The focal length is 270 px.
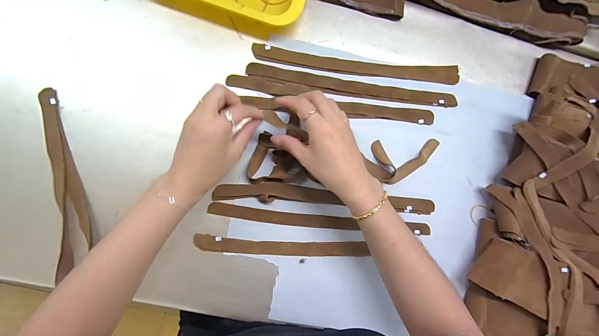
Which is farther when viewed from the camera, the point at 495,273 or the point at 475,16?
the point at 475,16

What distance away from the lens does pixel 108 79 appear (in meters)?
0.379

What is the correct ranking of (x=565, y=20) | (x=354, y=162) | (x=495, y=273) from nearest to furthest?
(x=354, y=162), (x=495, y=273), (x=565, y=20)

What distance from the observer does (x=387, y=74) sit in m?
0.422

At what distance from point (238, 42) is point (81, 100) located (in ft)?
0.754

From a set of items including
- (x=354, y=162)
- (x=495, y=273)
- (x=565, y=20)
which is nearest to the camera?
(x=354, y=162)

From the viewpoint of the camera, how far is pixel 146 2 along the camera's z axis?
39.1 cm

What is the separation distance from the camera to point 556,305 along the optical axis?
37.0 cm

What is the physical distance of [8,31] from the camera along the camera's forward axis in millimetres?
363

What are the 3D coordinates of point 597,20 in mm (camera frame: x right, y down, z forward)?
(478, -237, 439)

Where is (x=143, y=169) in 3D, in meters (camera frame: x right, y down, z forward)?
(-0.219, 0.002, 0.382)

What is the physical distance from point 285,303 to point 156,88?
353mm

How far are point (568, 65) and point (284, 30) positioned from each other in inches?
18.10

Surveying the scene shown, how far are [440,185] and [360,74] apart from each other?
209 millimetres

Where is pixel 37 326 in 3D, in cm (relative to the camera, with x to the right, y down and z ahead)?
(-23.1, 14.0, 24.1)

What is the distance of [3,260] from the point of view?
0.359 meters

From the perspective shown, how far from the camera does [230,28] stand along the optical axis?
0.405 metres

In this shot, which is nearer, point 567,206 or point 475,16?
point 567,206

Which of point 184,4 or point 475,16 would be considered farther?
point 475,16

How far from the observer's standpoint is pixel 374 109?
0.414 metres

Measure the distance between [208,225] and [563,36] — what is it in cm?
61.3

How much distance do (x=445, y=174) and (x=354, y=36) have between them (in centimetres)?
25.5

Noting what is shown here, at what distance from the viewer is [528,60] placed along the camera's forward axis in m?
0.451
